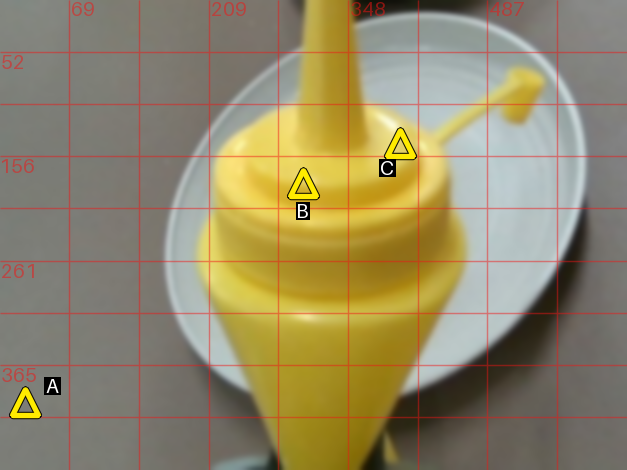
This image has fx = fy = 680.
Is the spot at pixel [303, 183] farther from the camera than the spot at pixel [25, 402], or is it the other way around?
spot at pixel [25, 402]
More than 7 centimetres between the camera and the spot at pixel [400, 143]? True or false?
true
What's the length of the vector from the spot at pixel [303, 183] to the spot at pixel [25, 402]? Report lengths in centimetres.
31
